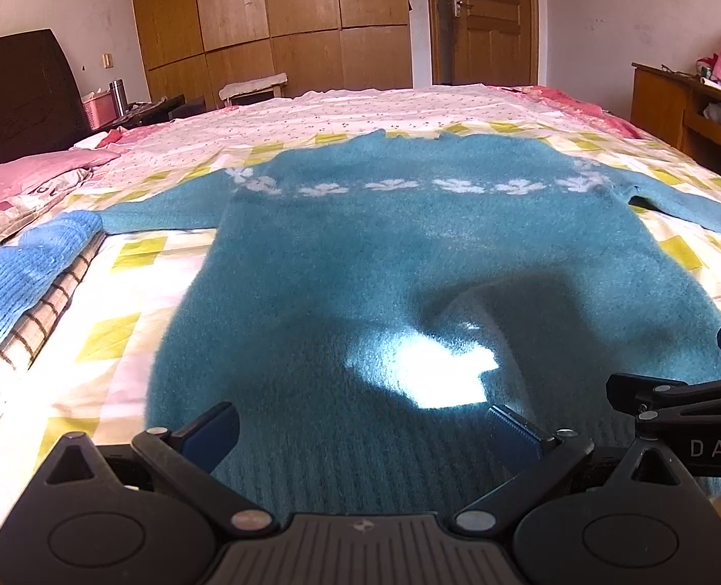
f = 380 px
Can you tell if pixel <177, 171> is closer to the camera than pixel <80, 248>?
no
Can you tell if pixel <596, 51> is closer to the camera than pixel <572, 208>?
no
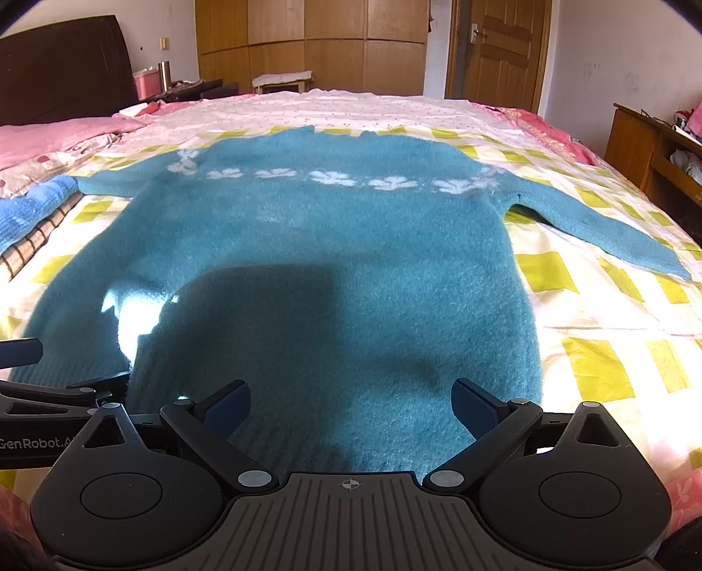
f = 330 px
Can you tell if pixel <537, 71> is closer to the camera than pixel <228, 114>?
no
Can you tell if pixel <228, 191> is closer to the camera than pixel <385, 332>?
no
